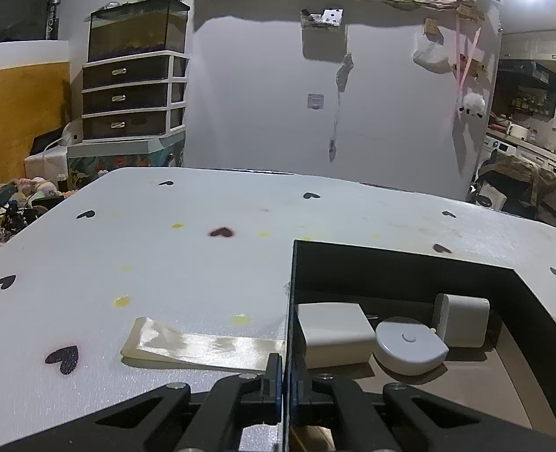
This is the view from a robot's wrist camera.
Query: Is it more than 50 cm from the camera to point (416, 46)?
Result: yep
Query: Compared with point (174, 16), is point (78, 326) farther from the camera?
Result: nope
Query: How far away from the viewer does point (313, 248) sit?
Result: Along the camera's viewing axis, point (313, 248) is 23.4 cm out.
